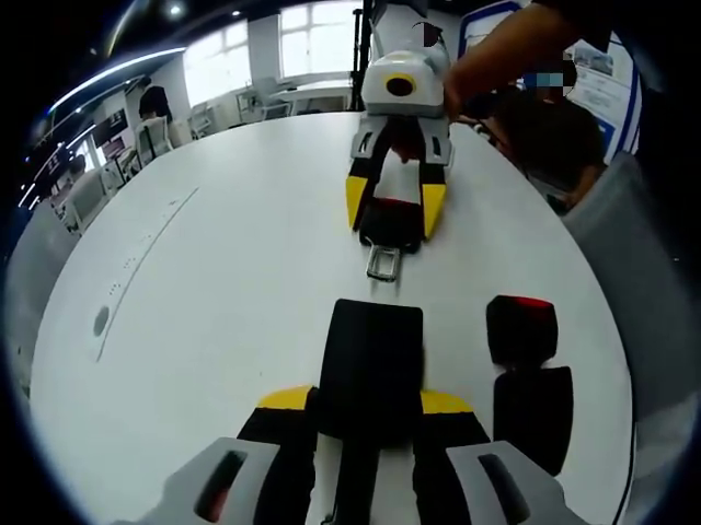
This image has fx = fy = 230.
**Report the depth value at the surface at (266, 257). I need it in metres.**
0.189

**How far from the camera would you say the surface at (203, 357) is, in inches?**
5.2

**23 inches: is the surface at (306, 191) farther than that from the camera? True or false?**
False

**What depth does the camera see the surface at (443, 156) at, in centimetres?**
18.0

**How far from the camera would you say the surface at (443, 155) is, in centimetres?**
18.1

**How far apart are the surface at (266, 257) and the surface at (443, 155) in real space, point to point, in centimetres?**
18.3

